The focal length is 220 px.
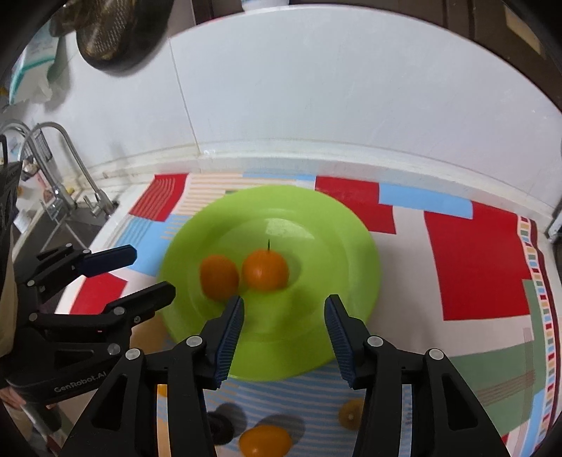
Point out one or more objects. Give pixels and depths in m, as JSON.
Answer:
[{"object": "smaller yellowish-brown round fruit", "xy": [351, 413], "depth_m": 0.108}, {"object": "metal tap", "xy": [104, 202], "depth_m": 0.316}]

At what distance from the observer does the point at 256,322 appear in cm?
17.6

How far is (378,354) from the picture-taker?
6.2 centimetres

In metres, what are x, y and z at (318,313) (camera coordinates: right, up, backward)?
(0.029, -0.060, -0.174)

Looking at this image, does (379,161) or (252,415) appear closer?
(252,415)

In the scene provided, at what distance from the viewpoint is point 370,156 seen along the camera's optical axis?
25.3cm

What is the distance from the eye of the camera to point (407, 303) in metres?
0.18

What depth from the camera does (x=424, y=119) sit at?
19.3cm

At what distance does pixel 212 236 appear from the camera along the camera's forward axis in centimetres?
23.7

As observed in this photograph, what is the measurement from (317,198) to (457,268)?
0.625 feet

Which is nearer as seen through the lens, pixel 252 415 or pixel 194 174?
pixel 252 415

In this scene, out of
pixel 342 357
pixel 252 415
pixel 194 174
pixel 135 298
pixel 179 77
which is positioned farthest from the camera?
pixel 194 174

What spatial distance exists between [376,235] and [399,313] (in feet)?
0.31

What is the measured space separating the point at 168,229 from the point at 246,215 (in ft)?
0.38

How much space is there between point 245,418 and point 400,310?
0.540 feet

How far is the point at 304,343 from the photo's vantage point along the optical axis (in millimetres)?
154

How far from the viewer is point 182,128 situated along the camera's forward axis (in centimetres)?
27.7

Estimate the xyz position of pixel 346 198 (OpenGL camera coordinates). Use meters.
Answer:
(0.078, 0.055, -0.260)
